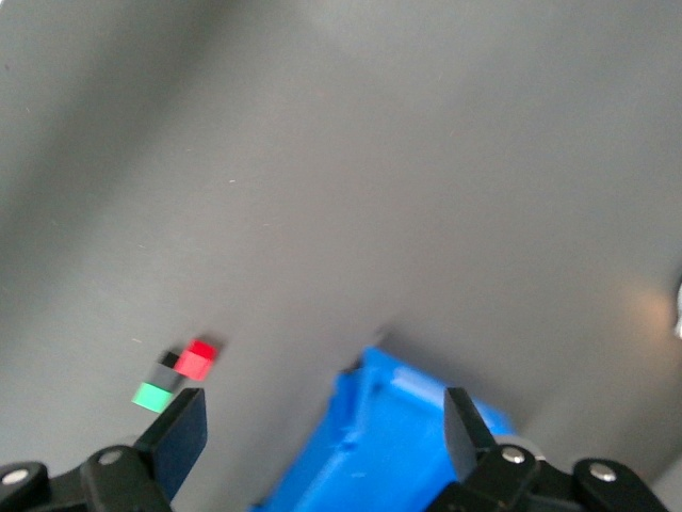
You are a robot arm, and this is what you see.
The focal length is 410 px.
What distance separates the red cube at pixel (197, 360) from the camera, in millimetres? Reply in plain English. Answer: Measured from the camera, the red cube at pixel (197, 360) is 560 millimetres away.
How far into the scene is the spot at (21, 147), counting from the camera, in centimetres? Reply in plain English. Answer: The spot at (21, 147) has a depth from the camera of 48.8 centimetres.
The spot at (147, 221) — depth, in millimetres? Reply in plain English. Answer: Relative to the camera, the spot at (147, 221) sits at a depth of 525 millimetres.
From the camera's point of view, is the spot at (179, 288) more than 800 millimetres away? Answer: no
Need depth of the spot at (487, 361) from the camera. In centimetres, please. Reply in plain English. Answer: From the viewpoint of this photo, the spot at (487, 361) is 62.9 centimetres away.
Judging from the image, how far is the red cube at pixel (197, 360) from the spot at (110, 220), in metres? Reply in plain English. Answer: The segment joining the red cube at pixel (197, 360) and the spot at (110, 220) has a length of 0.215 metres.
